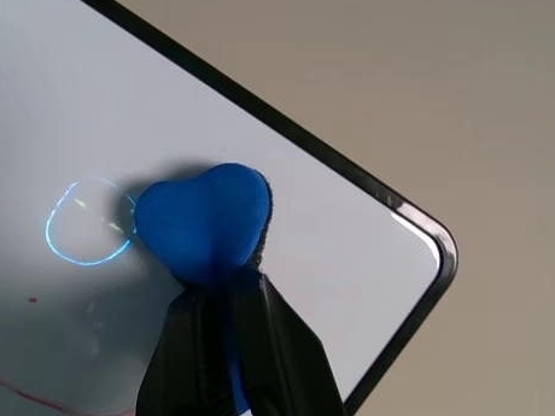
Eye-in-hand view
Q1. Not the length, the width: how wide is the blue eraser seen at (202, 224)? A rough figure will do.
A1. 37 millimeters.

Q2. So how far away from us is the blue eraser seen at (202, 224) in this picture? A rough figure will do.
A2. 134 millimeters.

